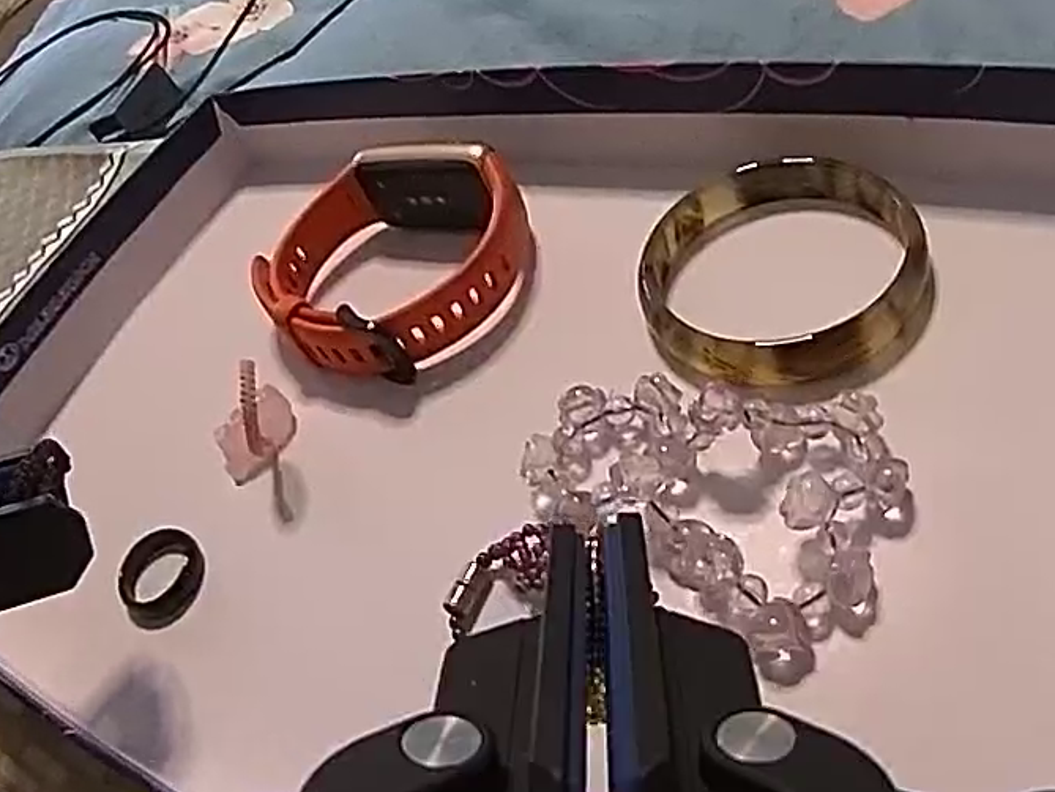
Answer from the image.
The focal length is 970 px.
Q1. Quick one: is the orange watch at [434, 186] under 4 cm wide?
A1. Nope.

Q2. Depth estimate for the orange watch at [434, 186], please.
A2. 24.0 cm.

